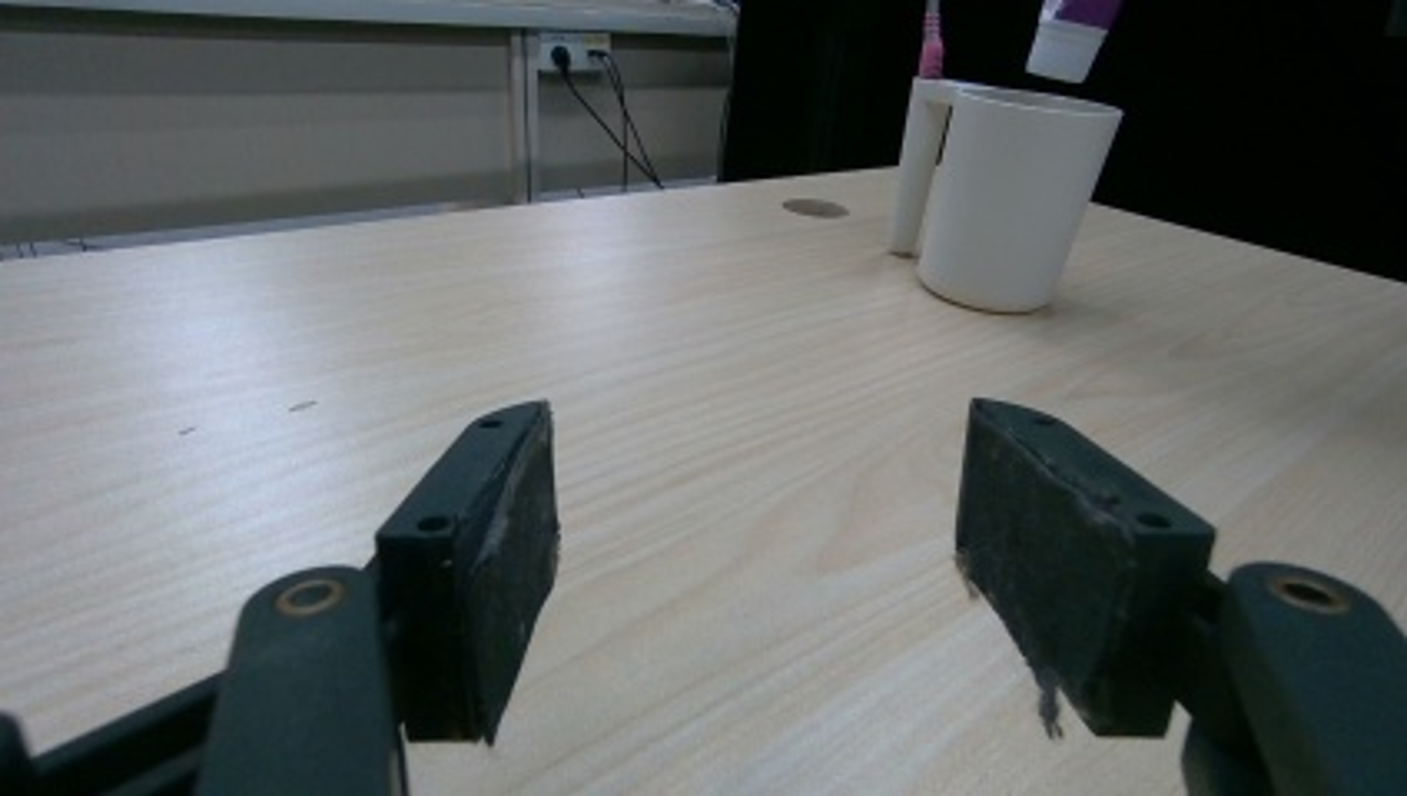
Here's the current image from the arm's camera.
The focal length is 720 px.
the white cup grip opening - 10.0 cm
